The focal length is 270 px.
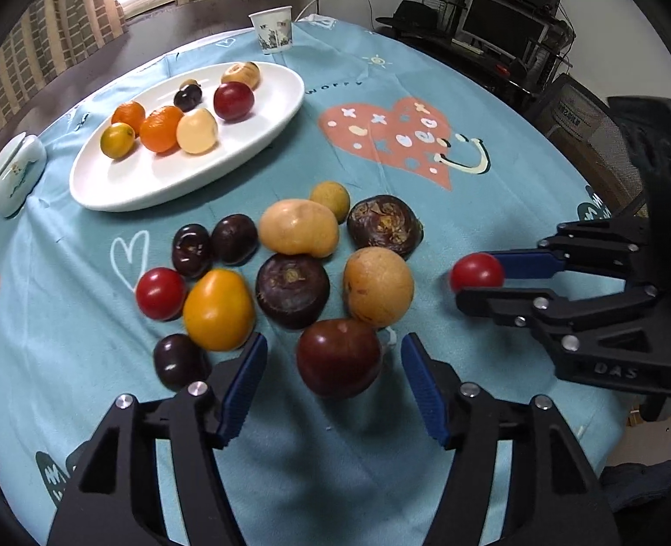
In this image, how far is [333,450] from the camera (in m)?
0.114

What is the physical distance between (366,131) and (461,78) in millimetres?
274

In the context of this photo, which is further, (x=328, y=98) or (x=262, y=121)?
(x=328, y=98)

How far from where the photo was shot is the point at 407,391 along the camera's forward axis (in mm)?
131

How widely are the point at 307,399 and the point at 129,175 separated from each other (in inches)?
9.35

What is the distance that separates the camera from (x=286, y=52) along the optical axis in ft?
1.028

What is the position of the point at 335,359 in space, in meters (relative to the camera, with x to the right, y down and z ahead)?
(0.000, 0.035, 0.105)

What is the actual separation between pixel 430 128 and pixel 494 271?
7.36 inches

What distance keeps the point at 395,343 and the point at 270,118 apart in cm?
21.6

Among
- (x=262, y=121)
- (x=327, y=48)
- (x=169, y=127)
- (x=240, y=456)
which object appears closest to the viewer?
(x=240, y=456)

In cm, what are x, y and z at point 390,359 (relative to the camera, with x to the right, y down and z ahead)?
(3.0, 4.7, 13.9)

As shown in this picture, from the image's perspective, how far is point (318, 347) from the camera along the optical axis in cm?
10.8

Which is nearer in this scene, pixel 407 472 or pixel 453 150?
pixel 407 472

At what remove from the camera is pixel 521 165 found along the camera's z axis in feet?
0.747

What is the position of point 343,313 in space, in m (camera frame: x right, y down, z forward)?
(0.005, 0.023, 0.149)

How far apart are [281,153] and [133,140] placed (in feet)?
0.534

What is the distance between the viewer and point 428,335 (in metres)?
0.147

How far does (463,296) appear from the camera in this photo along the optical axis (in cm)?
13.0

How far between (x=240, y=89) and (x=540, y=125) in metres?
0.869

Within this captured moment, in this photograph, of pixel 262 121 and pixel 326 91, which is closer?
pixel 262 121

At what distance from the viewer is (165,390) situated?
4.64 inches

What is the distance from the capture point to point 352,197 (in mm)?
184

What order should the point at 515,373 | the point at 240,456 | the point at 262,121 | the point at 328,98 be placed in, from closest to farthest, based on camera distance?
the point at 240,456 → the point at 515,373 → the point at 262,121 → the point at 328,98
